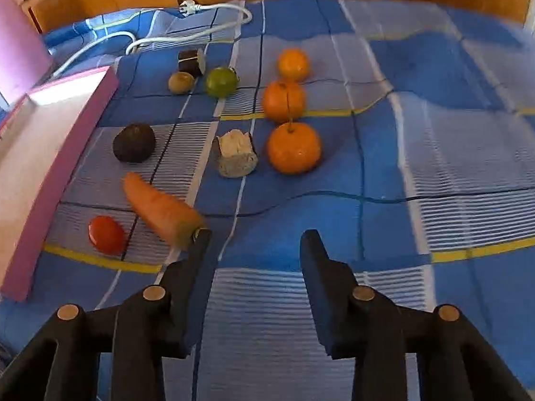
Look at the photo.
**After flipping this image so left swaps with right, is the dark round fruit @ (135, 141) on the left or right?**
right

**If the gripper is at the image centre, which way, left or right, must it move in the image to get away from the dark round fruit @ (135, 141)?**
right

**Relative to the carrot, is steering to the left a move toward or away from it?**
toward

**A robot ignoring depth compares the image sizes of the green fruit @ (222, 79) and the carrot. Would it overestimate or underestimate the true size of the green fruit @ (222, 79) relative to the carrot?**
underestimate

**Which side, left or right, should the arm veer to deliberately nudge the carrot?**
left

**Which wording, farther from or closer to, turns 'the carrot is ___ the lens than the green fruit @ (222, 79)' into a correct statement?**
closer to

